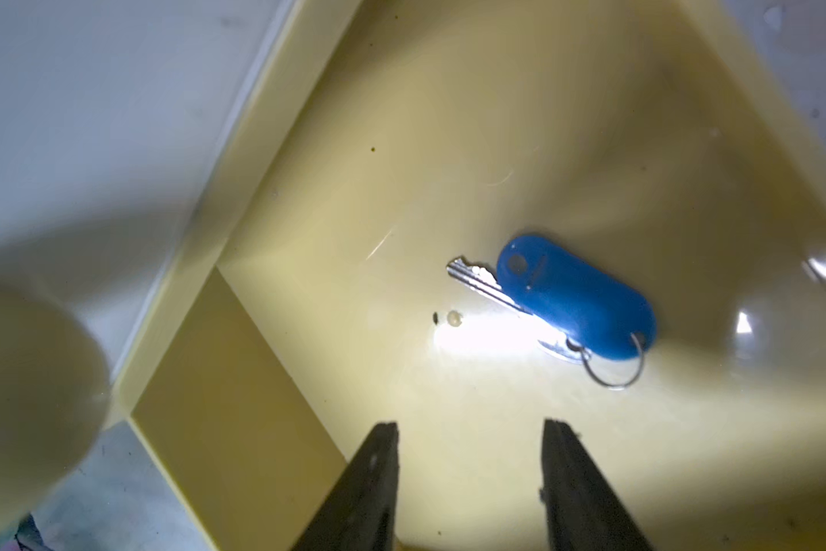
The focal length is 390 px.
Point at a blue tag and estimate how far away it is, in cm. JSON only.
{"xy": [550, 282], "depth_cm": 11.4}
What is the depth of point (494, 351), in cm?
13.7
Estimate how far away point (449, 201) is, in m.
0.130
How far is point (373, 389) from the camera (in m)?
0.165
